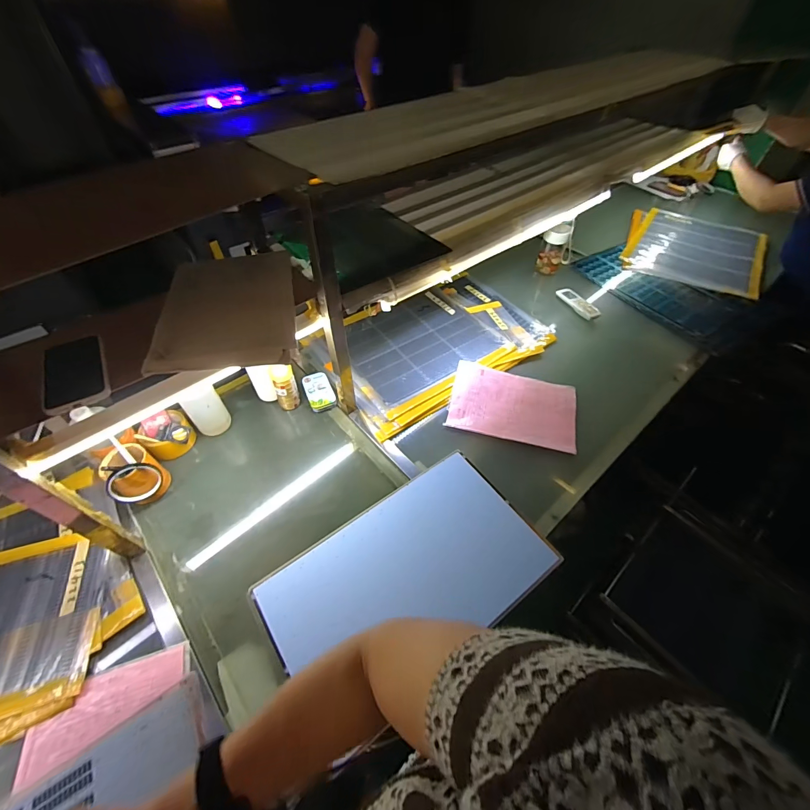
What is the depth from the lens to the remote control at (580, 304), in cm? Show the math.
Opposite edges: (558, 289), (597, 318)
Actual span across the line of sight ≈ 15.2 cm
Apparent span = √((597 - 558)² + (318 - 289)²) = 49 px
Focal length ≈ 370 px
Distance from the camera = focal length × actual span / apparent span = 370 × 15.2 / 49 = 114.8 cm
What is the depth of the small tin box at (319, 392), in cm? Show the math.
Opposite edges: (312, 373), (326, 410)
Actual span across the line of sight ≈ 9.8 cm
Apparent span = √((326 - 312)² + (410 - 373)²) = 40 px
Distance from the camera = focal length × actual span / apparent span = 370 × 9.8 / 40 = 90.7 cm
